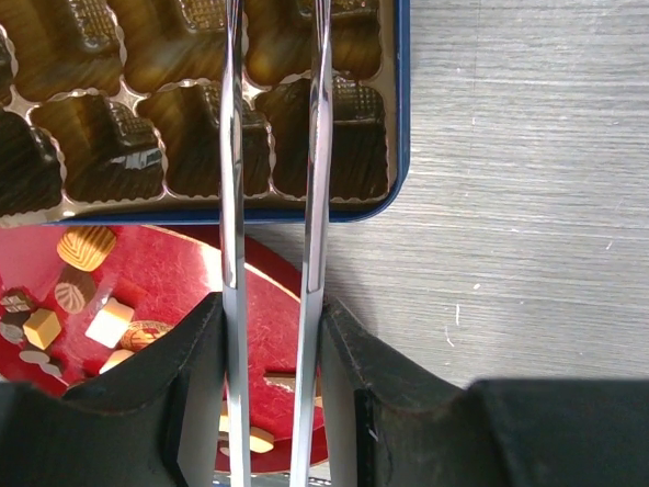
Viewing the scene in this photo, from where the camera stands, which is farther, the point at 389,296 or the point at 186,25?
the point at 389,296

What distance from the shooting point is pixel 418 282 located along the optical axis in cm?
26.6

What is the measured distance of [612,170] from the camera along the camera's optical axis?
0.681 ft

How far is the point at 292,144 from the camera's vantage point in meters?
0.18

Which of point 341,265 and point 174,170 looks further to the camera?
point 341,265

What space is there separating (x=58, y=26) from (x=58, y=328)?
24.4 cm

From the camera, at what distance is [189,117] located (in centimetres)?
19.4

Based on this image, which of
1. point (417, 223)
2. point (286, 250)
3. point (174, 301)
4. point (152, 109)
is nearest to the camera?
point (152, 109)

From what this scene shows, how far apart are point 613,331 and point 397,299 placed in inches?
4.57

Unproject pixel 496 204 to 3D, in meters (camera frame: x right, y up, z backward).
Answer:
(0.078, 0.018, -0.226)

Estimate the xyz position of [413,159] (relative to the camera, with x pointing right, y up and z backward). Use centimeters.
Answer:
(3.9, 3.7, -21.5)

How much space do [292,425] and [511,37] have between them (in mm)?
327

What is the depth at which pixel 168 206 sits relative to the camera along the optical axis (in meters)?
0.18

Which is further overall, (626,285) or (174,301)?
(174,301)

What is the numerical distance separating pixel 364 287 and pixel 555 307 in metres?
0.10

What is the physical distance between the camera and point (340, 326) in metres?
0.11

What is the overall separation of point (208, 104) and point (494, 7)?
0.385 feet

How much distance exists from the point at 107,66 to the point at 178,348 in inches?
5.30

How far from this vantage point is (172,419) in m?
0.06

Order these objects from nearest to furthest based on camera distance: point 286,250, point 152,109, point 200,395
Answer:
point 200,395 → point 152,109 → point 286,250

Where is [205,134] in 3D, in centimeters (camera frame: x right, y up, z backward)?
(-5.2, 4.8, -20.4)

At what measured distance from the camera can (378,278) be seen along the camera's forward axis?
269 millimetres

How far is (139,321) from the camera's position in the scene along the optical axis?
325 millimetres
